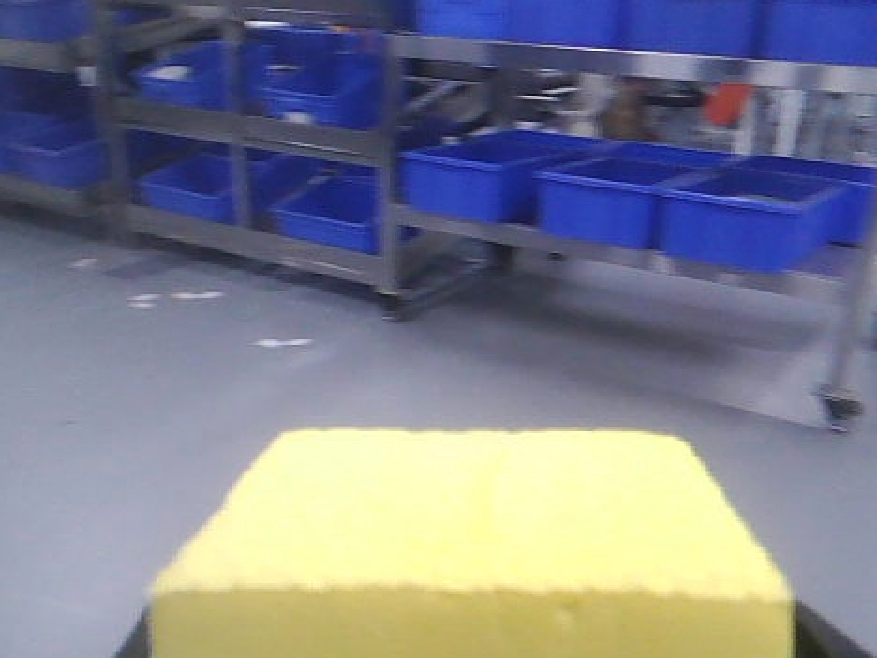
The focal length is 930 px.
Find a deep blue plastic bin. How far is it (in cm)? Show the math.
Location: (683, 23)
Edge pixels: (624, 25), (758, 25)
Size in pixels = 758 − 624 = 134 px
True size ≈ 28.0 cm
Distance = focal length × true size ÷ size in pixels = 930 × 28.0 ÷ 134 = 194.3 cm
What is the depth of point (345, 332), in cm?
284.3
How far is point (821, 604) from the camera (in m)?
1.707
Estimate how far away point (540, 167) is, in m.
2.424
